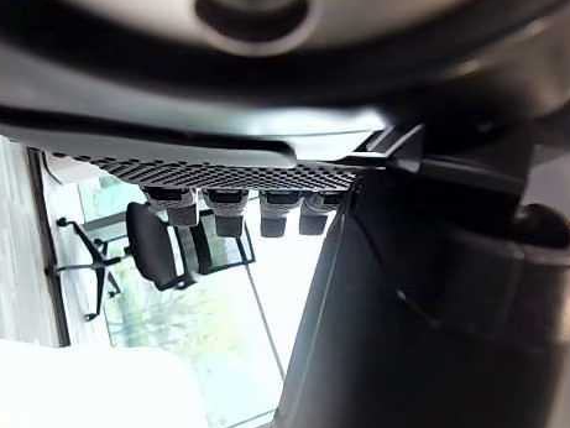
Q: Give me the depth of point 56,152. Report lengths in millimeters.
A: About 70 mm.
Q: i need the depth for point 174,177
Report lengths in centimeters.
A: About 8.2 cm.
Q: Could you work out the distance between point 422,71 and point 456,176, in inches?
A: About 0.5 in.
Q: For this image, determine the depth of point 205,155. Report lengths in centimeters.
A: About 6.3 cm.
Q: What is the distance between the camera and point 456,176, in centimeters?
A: About 5.0 cm.
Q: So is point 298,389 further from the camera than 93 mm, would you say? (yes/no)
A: No.
